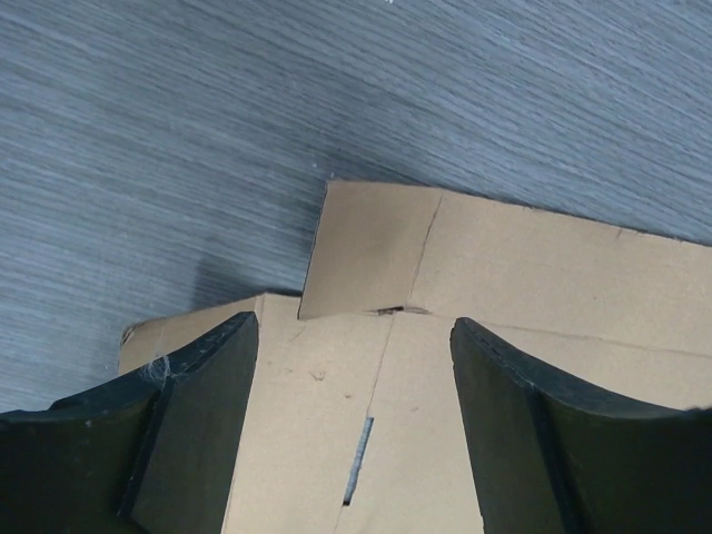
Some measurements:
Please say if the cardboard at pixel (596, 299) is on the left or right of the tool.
right
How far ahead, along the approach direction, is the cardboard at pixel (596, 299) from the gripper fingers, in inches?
1.8
